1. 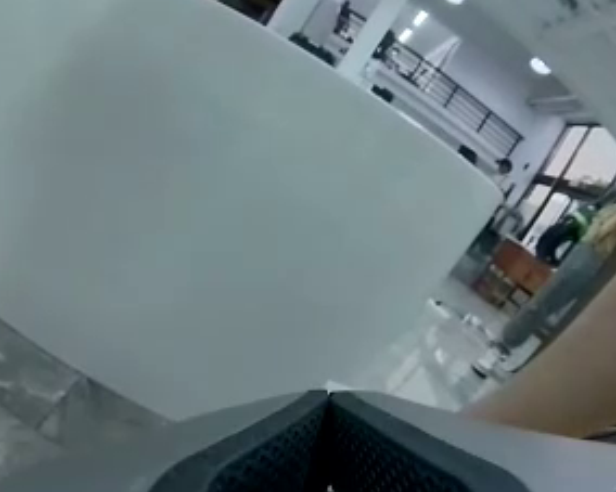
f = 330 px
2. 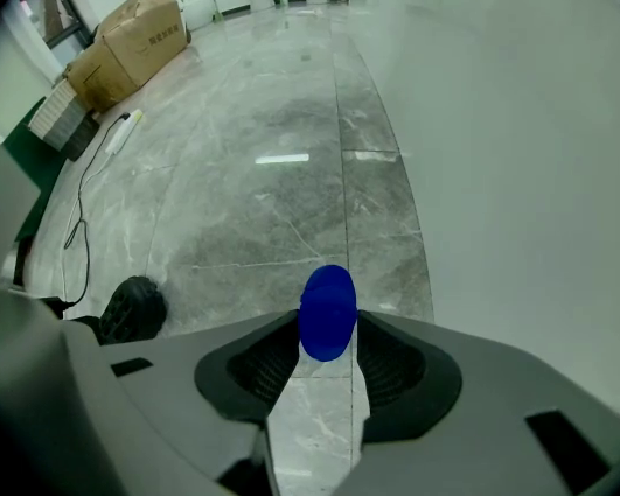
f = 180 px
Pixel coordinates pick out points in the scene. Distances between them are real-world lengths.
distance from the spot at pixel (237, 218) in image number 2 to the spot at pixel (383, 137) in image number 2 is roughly 340 millimeters
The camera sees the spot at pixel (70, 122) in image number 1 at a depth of 336 millimeters.
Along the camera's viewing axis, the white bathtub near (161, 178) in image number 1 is 365 millimeters out.
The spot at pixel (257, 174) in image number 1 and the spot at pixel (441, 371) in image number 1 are 1219 millimeters apart.
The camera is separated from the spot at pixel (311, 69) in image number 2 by 408 millimeters.
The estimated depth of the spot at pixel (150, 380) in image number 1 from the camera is 462 millimeters.
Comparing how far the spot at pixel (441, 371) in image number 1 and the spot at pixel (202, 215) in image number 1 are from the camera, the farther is the spot at pixel (441, 371) in image number 1.
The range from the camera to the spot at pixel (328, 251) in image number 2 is 275 millimeters.
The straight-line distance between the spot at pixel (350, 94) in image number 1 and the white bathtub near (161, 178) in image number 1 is 238 millimeters.
